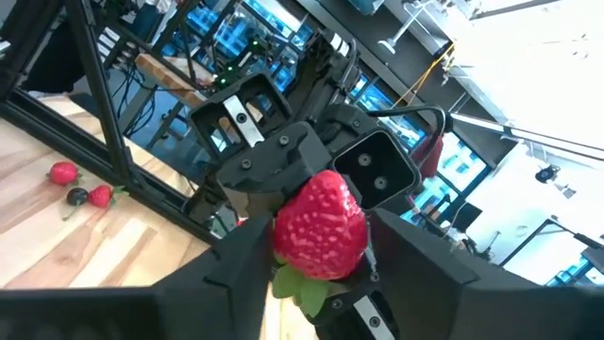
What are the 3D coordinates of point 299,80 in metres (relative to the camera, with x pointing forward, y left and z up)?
(0.438, 0.001, 0.124)

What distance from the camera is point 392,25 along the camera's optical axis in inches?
162.78

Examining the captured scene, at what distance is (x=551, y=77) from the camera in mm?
3309

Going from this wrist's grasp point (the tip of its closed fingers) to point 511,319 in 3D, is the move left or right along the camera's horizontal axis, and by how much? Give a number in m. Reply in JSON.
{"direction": "right", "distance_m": 0.022}

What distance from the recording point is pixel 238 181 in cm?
16.2

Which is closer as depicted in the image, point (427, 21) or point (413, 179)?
point (413, 179)

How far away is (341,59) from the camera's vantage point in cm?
37.9

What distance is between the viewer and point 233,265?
65 millimetres

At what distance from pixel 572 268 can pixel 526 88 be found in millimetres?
2207

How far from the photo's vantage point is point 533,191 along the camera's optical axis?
4.300 metres

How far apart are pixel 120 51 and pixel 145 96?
253mm

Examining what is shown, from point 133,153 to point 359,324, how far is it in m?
0.605

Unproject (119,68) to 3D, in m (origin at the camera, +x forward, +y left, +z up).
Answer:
(1.526, 0.907, 0.495)

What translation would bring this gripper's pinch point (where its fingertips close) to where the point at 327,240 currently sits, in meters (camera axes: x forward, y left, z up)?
(-0.016, 0.002, -0.004)

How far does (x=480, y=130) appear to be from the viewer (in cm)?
444.8

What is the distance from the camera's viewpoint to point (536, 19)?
2.897 metres

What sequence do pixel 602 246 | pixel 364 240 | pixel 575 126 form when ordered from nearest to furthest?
1. pixel 364 240
2. pixel 602 246
3. pixel 575 126

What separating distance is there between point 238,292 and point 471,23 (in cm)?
427.2

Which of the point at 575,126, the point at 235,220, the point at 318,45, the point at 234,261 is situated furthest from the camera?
the point at 575,126

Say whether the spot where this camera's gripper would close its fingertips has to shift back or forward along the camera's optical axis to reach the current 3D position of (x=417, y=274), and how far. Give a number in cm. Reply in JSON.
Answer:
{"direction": "back", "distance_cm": 3.4}

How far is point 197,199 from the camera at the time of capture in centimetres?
54.9

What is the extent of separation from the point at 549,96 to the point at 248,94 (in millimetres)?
4498

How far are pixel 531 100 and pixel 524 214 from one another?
1.609m

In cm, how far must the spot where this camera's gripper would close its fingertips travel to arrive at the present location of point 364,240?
1.6

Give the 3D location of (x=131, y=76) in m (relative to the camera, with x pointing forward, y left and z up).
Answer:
(1.544, 0.854, 0.458)

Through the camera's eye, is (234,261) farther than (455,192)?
No

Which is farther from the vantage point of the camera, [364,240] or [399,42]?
[399,42]
